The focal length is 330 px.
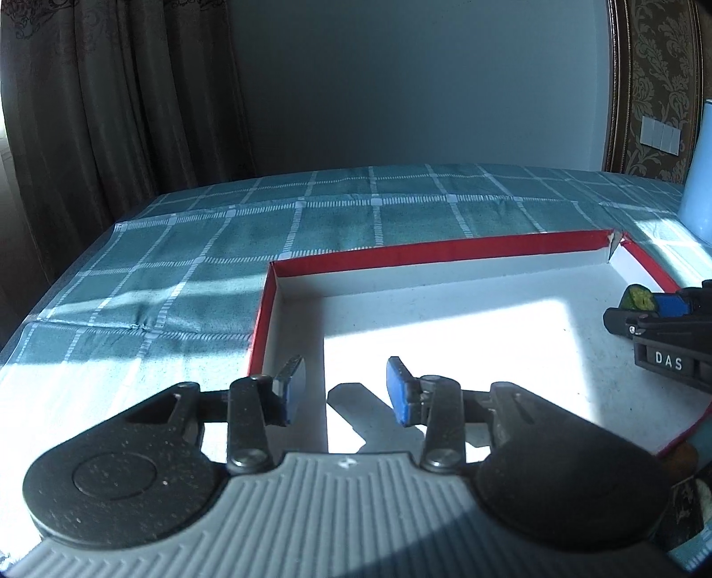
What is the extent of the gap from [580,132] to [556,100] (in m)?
0.13

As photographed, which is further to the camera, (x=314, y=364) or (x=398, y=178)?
(x=398, y=178)

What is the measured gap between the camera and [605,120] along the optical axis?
66.5 centimetres

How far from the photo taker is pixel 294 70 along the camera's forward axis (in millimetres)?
942

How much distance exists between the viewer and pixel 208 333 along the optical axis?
0.23m

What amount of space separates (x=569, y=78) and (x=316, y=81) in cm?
81.6

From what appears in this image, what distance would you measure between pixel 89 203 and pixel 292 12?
85.3 cm

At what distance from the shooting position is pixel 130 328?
0.24m

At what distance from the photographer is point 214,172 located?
1.01 metres

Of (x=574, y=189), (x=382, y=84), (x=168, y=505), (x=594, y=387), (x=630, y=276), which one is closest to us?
(x=168, y=505)

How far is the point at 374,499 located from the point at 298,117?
1.18m

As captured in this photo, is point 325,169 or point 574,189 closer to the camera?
point 574,189

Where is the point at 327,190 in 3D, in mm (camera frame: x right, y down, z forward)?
(-26, -124, 438)

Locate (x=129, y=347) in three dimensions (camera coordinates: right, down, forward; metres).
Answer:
(-0.169, 0.051, 0.215)

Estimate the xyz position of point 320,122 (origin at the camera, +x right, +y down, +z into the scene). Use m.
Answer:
(-0.091, -0.543, 1.041)

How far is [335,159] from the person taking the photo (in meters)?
1.11

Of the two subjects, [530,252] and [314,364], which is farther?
[530,252]

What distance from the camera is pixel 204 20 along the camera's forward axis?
0.79 meters

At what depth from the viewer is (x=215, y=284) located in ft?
0.90

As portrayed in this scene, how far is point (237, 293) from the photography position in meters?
0.26

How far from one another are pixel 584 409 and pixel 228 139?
4.038 ft

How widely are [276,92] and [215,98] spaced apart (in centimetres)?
21.2

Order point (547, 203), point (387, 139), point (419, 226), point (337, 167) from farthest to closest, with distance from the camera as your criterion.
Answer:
point (337, 167) > point (387, 139) > point (547, 203) > point (419, 226)
